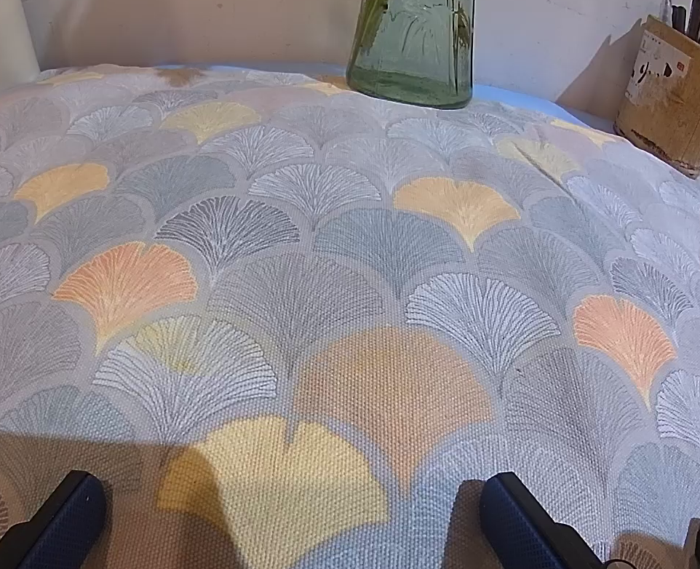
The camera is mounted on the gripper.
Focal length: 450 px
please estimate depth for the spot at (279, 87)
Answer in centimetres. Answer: 28 cm
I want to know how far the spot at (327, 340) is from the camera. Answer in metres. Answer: 0.14 m
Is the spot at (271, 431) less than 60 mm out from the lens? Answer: no
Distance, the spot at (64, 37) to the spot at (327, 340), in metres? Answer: 0.40 m
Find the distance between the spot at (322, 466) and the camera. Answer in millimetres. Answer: 108 mm
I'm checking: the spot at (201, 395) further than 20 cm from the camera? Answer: no
